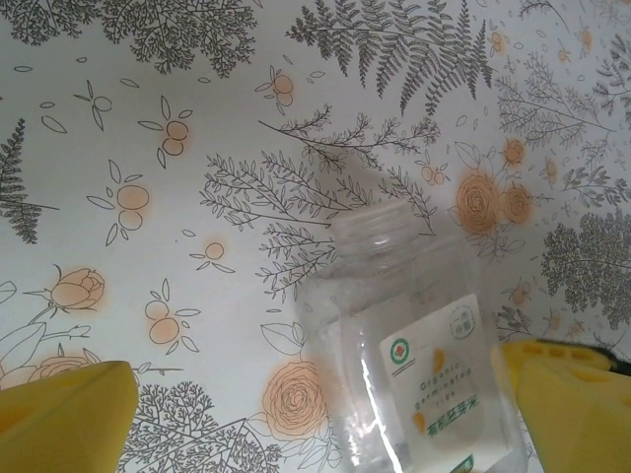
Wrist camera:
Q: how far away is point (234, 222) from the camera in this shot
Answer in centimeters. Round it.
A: 19 cm
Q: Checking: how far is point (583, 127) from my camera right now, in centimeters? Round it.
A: 32 cm
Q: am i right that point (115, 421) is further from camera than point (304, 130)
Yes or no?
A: no
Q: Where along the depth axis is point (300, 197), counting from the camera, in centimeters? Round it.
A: 20 cm
